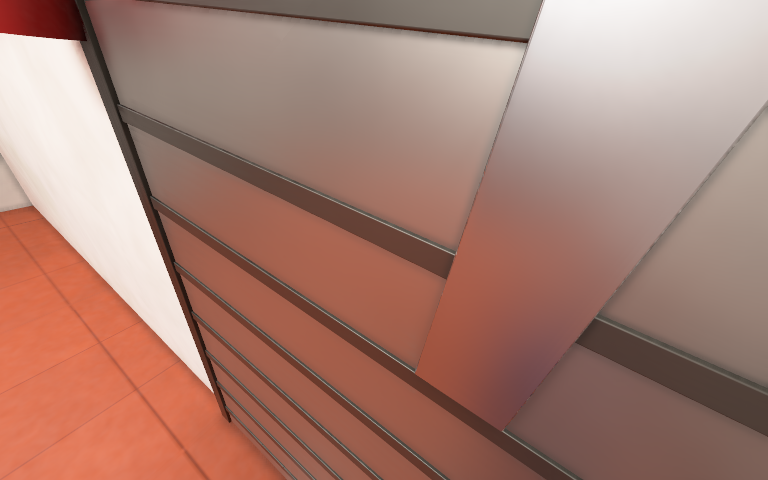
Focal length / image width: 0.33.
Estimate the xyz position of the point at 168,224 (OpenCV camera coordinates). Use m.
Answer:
(-0.478, -0.034, 0.613)

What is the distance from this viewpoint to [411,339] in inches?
12.68

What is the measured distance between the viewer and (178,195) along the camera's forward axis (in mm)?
520

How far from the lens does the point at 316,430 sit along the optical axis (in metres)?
0.629

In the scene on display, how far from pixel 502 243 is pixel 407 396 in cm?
28.0

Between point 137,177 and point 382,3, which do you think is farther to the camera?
point 137,177

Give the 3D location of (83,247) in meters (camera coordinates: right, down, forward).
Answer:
(-1.754, 0.044, 1.614)

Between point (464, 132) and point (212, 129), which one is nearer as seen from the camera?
point (464, 132)

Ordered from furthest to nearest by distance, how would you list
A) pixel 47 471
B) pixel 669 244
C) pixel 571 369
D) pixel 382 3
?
1. pixel 47 471
2. pixel 571 369
3. pixel 382 3
4. pixel 669 244

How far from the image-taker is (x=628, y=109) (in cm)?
13.5

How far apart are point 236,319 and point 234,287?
10.0 cm

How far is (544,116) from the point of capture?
0.504 ft

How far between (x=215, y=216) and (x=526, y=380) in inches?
19.57

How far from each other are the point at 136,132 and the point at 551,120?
666 millimetres

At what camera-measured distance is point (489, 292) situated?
0.218 m

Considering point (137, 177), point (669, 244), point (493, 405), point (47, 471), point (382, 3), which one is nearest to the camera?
point (669, 244)

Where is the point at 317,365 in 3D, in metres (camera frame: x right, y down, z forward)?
(-0.117, 0.222, 0.488)

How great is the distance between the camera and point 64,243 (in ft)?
6.203

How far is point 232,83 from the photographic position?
0.312 m

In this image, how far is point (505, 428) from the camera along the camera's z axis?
297 mm

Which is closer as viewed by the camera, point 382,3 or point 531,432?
point 382,3

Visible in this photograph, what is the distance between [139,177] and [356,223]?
55.8 centimetres

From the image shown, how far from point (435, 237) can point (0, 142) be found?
115.99 inches
